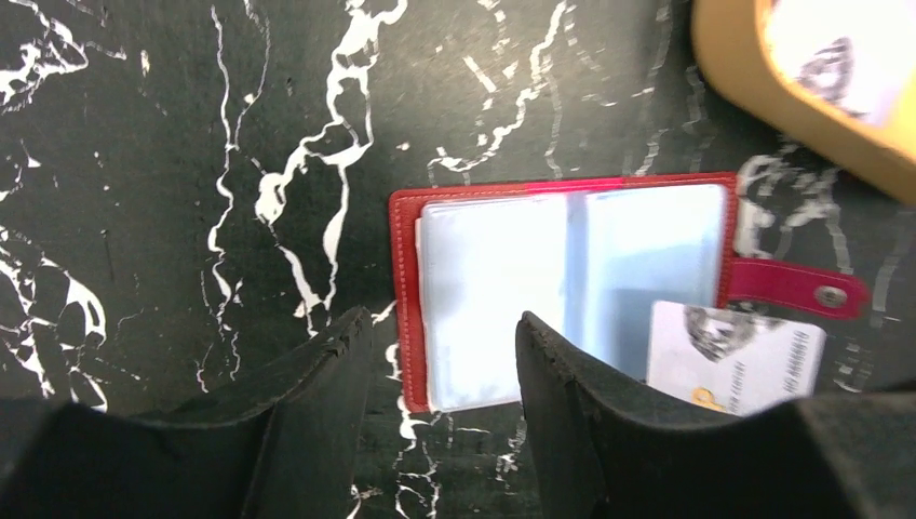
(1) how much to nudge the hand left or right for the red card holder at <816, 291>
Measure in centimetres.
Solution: right 17.1 cm
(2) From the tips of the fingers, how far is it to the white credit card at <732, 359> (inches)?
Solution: 4.4 in
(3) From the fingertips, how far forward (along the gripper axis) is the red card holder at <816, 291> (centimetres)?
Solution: 4.4 cm
